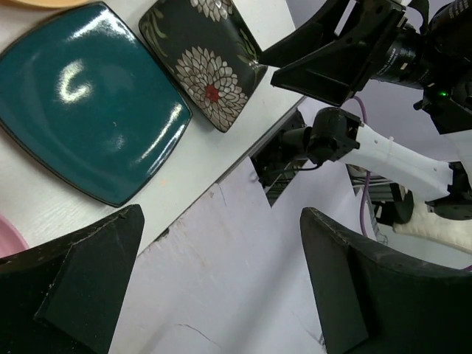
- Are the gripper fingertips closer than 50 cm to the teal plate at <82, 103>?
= yes
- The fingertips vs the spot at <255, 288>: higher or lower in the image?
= higher
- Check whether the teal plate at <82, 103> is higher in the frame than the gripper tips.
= yes
